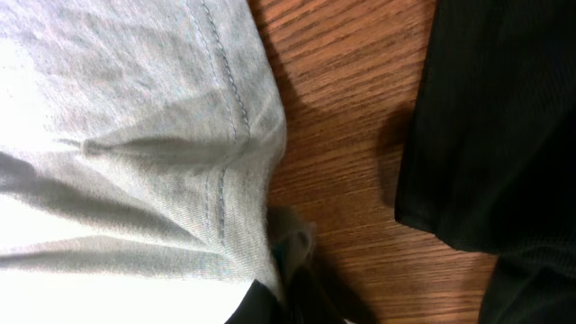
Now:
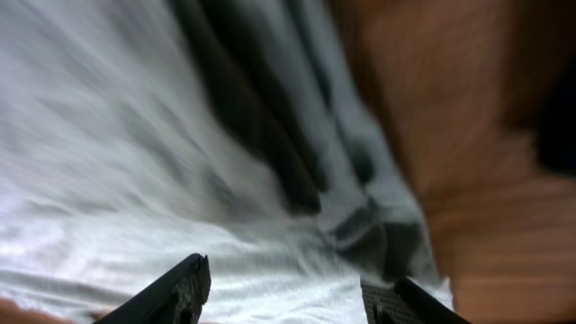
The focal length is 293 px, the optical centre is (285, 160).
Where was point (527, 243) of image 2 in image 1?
[411, 281]
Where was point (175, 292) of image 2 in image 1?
on the gripper
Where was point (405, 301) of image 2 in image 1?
on the gripper
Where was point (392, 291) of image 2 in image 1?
on the gripper
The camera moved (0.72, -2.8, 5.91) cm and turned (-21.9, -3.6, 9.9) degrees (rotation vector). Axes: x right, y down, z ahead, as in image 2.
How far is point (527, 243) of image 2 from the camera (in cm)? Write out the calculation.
Same point in image 1: (411, 281)
Lens distortion: small
Without the rotation = (411, 281) rotated by (21.9, 3.6, -9.9) degrees = (433, 141)
Disparity in y = 141 - 243 = -102 px
Pixels from centre = 141 - 160 = -19 px
Depth = (focal length * move down - pixels from centre * move ahead) / disparity = (293 * (-2.8) - (-19) * 5.91) / (-102) = (-820.4 - (-112.29)) / (-102) = -708.11 / (-102) = 6.9 cm
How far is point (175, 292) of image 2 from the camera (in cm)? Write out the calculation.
Same point in image 1: it moves with the camera, so can't triangulate
Depth by eye ~ 6.8 cm
